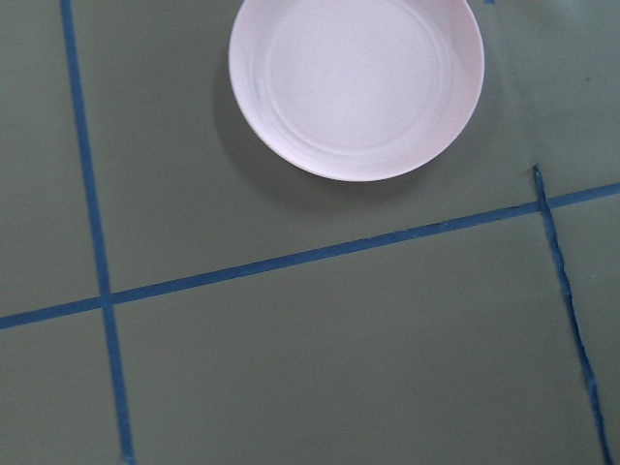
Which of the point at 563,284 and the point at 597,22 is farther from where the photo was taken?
the point at 597,22

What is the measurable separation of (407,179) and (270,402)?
0.233m

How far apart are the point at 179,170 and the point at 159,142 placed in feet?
0.107

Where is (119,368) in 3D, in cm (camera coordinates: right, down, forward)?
(-16.4, 11.5, 38.7)

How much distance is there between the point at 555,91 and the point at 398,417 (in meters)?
0.340

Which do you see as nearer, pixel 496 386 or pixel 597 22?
pixel 496 386

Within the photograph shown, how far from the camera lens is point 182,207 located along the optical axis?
0.405 meters

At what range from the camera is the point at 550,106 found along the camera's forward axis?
0.433 meters

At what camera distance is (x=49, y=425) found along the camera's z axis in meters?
0.378

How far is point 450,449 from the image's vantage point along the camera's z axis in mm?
390

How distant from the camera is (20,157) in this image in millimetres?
404

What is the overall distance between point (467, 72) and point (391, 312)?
23.1 centimetres

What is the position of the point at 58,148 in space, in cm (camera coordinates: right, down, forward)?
(-22.8, -7.8, 40.7)

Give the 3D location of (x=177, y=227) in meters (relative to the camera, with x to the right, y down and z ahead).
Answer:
(-0.119, -0.007, 0.403)

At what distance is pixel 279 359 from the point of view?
394 millimetres

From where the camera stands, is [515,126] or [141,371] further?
[515,126]

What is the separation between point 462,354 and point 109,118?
0.383m

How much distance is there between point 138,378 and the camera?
0.387m

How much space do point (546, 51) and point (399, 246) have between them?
244 millimetres

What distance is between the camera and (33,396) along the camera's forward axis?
14.99 inches

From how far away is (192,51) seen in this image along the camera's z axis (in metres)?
0.425
